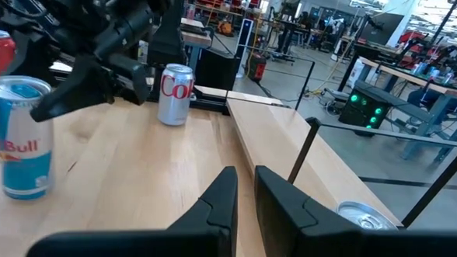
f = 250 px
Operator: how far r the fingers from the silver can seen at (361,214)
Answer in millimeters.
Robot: 173 mm.
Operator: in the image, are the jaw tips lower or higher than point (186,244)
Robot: Higher.
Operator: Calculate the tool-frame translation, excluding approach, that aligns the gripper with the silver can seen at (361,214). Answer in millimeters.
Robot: Right by 117 mm, down by 89 mm.
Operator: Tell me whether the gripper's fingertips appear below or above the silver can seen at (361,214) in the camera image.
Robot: Above.
